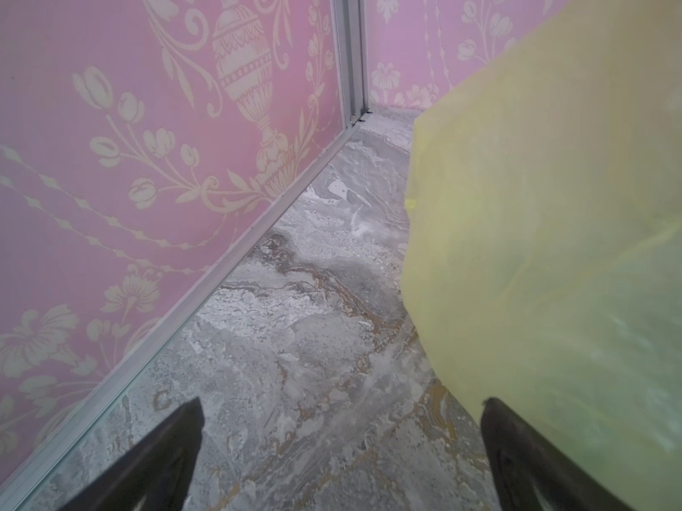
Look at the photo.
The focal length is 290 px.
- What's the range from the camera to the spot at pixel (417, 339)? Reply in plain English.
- I'd estimate 20.0 centimetres.
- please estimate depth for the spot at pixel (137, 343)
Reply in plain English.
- That's 27.9 centimetres.
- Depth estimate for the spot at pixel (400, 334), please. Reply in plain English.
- 20.4 centimetres.
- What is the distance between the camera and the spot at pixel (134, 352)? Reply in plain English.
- Close to 26.5 centimetres.
